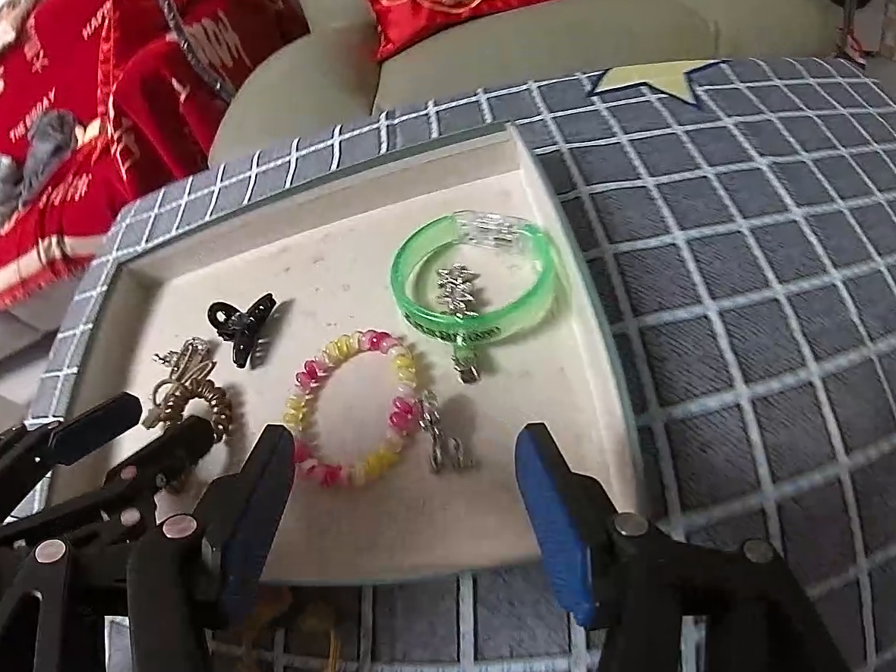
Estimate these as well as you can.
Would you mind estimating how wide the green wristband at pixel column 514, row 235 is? 7cm.
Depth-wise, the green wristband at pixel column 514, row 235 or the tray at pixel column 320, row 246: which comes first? The green wristband.
